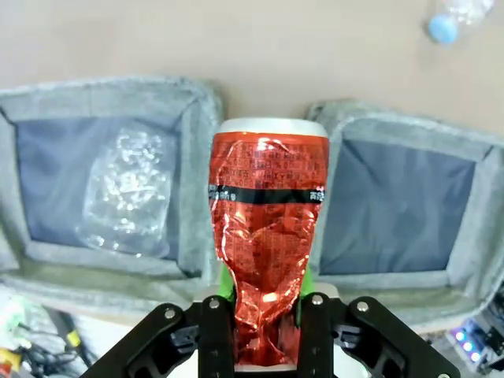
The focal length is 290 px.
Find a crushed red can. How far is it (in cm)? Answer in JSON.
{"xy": [266, 252], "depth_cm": 10.3}
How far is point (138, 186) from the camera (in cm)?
28.1
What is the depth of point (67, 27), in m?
0.23
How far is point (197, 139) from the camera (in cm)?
26.5
